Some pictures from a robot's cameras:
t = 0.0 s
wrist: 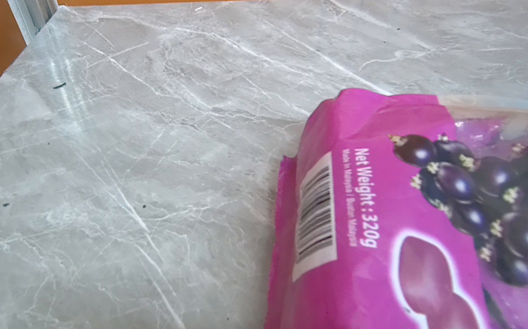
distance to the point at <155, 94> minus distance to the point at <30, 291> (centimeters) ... 11.9
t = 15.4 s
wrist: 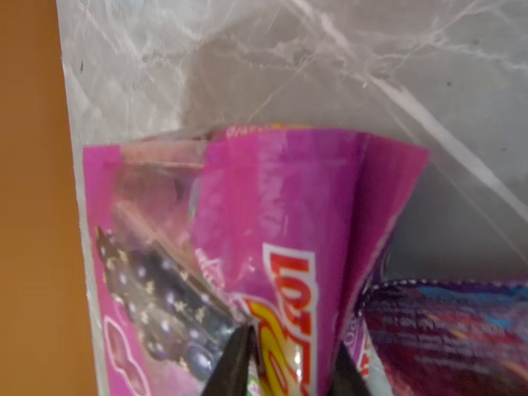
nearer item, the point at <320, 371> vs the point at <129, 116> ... point at <320, 371>
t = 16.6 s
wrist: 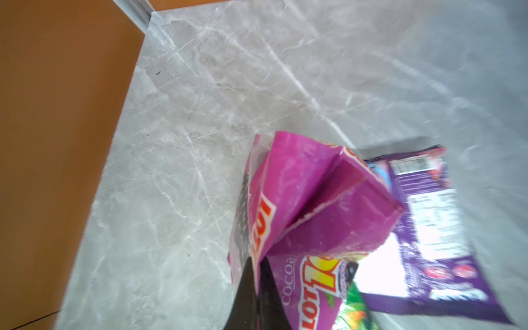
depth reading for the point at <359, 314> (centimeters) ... 18.9
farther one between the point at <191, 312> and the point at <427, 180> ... point at <191, 312>
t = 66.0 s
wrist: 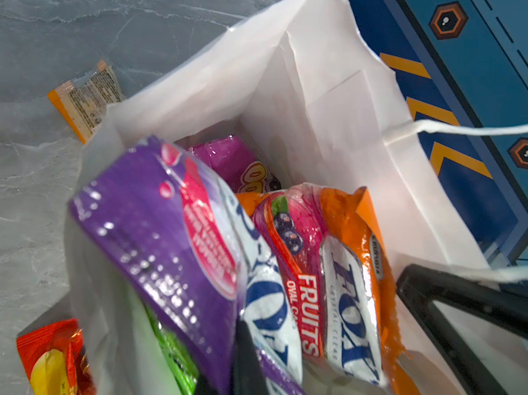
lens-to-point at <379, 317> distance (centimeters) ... 15.0
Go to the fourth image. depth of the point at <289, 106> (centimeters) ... 19.1
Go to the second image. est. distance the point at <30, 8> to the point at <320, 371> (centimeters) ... 52.6
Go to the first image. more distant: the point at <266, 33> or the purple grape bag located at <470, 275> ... point at <266, 33>
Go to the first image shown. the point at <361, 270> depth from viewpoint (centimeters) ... 13.2
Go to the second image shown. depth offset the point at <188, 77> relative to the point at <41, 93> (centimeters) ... -20.4
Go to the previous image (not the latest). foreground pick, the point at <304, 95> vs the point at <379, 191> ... point at <379, 191>
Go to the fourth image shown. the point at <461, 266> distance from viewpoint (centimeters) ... 14.0
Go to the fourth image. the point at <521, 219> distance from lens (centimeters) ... 47.7
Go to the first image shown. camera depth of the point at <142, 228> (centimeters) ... 21.5
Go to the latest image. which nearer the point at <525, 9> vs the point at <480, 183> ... point at <525, 9>
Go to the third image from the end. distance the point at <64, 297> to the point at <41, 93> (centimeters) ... 25.9
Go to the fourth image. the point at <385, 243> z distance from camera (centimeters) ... 15.8
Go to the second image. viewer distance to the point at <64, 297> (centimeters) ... 42.5
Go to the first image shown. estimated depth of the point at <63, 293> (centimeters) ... 18.4
